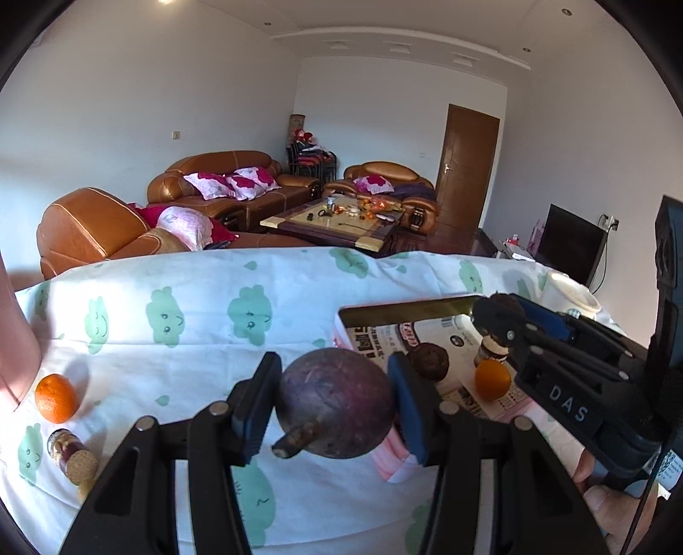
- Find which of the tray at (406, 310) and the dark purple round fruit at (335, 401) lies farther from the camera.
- The tray lies farther out.
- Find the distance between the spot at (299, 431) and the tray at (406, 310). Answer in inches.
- Roughly 8.3 inches.
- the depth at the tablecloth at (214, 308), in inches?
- Approximately 9.4 inches.
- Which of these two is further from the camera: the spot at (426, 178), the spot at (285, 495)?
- The more distant is the spot at (426, 178).
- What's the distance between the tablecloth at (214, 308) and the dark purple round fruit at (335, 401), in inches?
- The distance is about 7.7 inches.
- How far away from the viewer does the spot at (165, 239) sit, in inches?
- About 35.3 inches from the camera.
